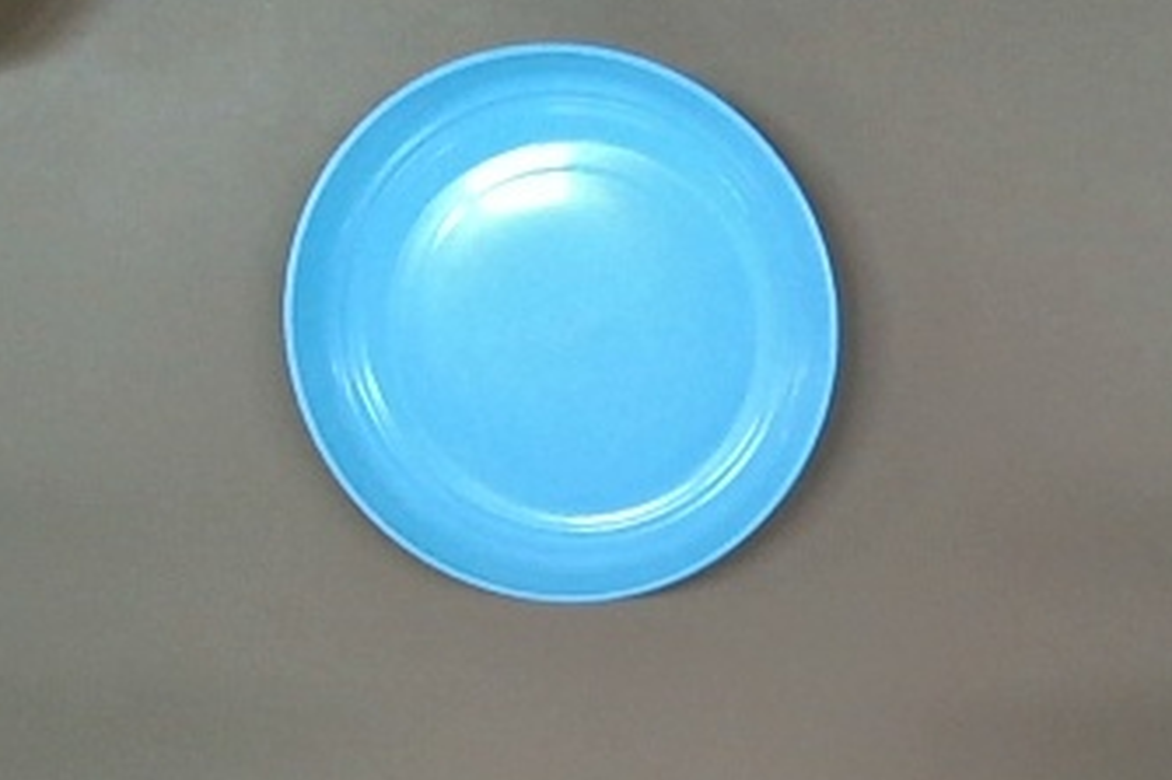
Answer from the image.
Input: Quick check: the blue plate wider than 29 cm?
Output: Nope
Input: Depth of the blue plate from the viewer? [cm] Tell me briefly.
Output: Estimated at 50.0 cm.
